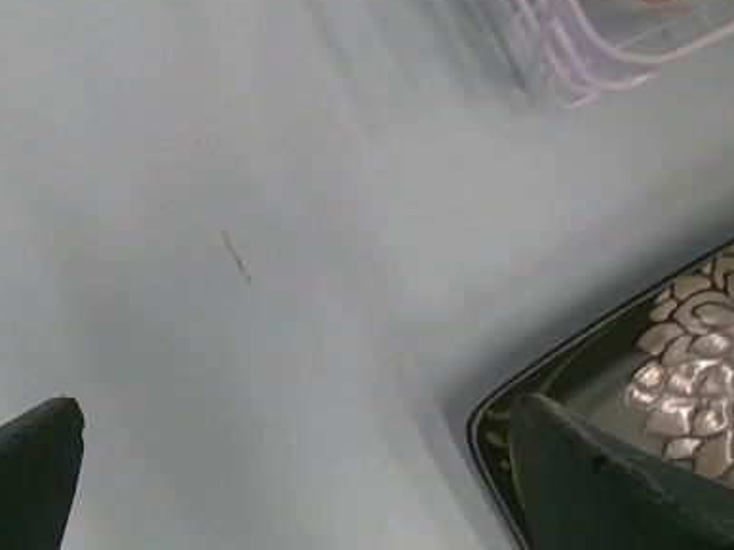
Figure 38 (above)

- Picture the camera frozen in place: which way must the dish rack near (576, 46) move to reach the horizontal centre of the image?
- Left.
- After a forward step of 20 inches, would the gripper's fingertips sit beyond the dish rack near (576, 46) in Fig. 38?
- Yep.
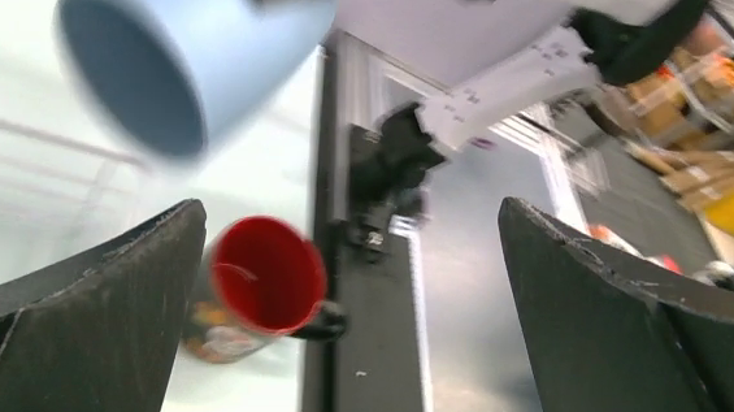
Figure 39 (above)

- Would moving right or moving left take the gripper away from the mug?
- Right.
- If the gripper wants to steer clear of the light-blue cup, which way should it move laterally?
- Right.
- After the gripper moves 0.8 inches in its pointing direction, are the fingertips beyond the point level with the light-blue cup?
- Nope.
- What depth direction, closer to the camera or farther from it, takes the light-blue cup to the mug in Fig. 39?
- Farther.
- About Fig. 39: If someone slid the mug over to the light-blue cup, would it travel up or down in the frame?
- Up.
